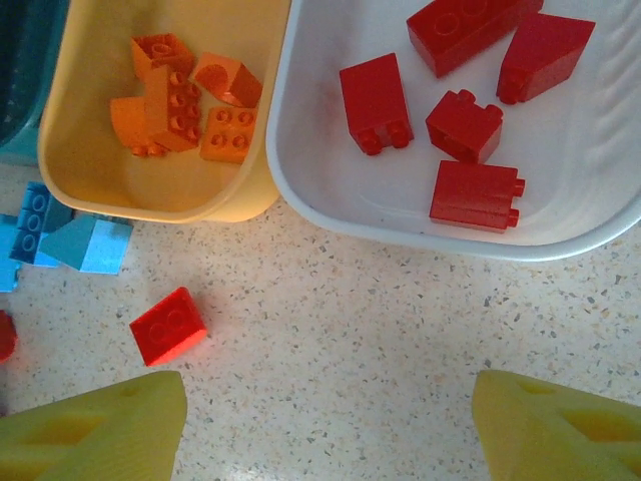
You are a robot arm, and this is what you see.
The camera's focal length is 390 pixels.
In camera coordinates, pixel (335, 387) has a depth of 9.0 inches.
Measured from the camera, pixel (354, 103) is 8.3 inches away.
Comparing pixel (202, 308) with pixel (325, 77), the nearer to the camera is pixel (325, 77).
